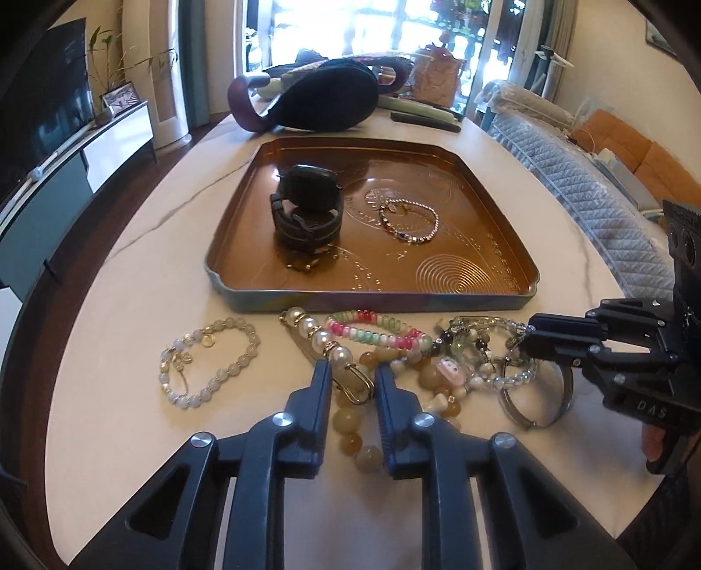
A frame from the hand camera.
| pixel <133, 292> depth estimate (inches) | 6.1 |
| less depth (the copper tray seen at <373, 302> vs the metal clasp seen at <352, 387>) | metal clasp |
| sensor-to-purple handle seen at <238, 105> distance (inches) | 10.6 |
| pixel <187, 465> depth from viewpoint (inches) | 2.1 |
